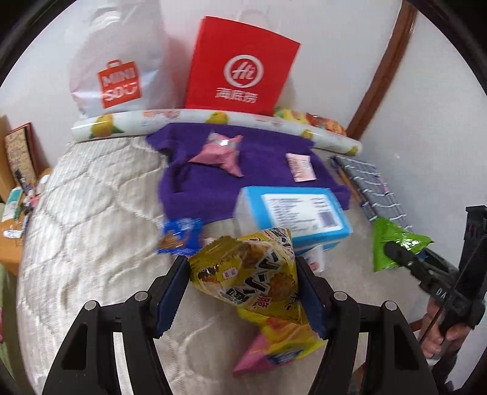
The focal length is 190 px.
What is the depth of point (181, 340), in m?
0.16
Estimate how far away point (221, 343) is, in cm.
16.5
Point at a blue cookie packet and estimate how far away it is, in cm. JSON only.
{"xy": [180, 237], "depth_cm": 19.3}
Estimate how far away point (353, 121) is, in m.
0.66
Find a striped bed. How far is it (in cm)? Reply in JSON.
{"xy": [91, 213], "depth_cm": 20.9}
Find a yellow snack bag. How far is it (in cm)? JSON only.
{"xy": [253, 273], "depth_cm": 8.5}
